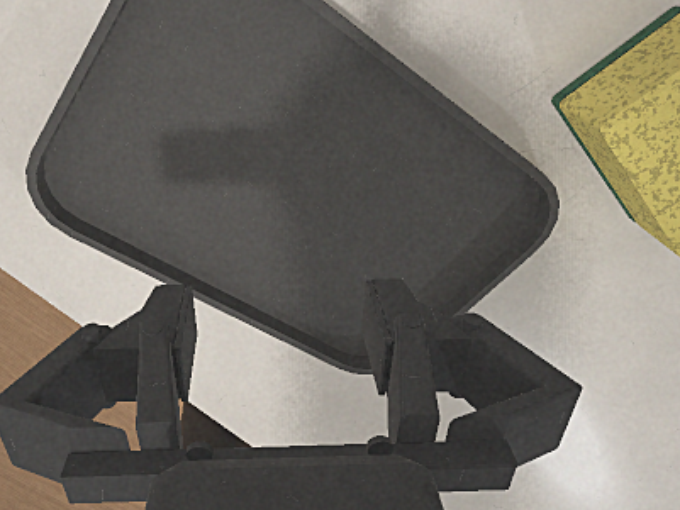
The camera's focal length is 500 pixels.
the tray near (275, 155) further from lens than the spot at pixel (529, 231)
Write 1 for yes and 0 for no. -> 0
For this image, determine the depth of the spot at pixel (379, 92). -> about 22.9 centimetres
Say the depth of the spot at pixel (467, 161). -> about 25.9 centimetres
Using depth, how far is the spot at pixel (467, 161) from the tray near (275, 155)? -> about 9.7 centimetres
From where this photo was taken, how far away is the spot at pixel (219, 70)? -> about 20.9 centimetres
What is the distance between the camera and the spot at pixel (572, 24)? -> about 23.0 centimetres
